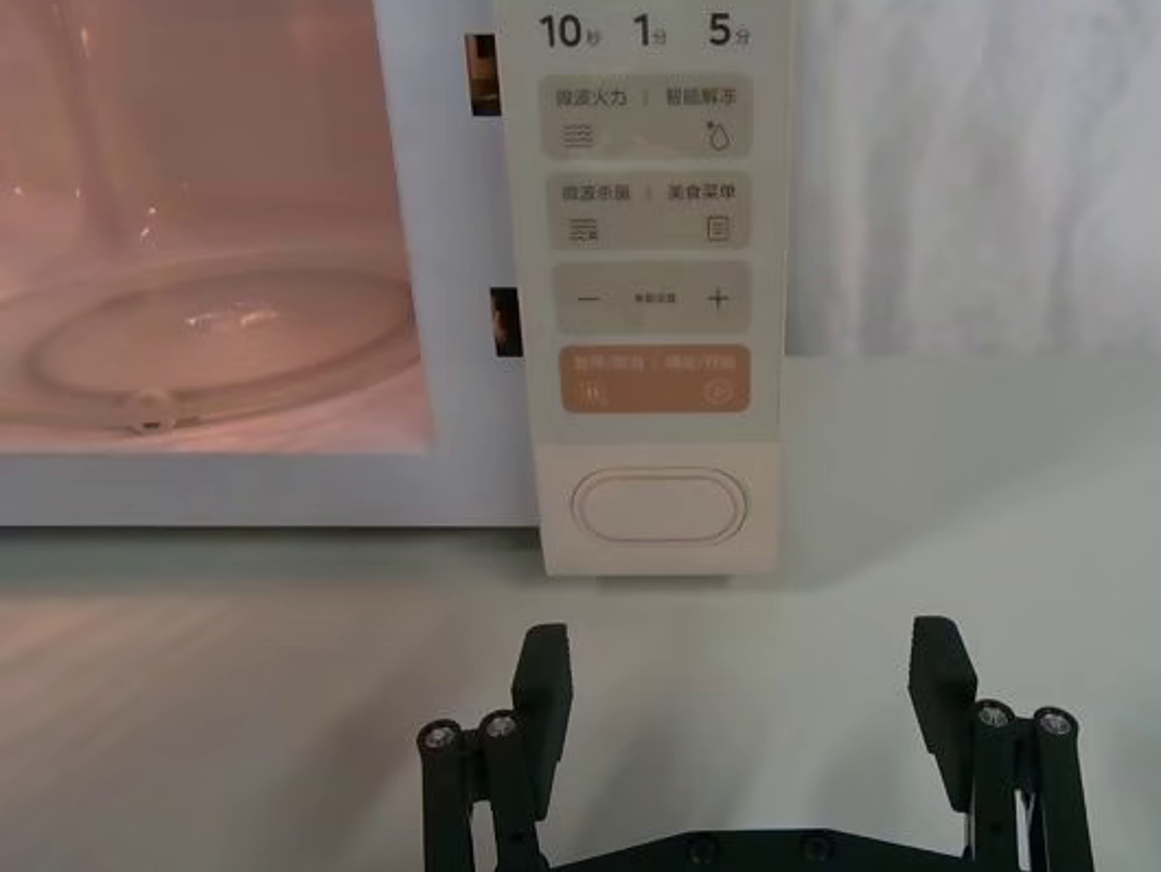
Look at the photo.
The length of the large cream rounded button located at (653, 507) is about 58mm.
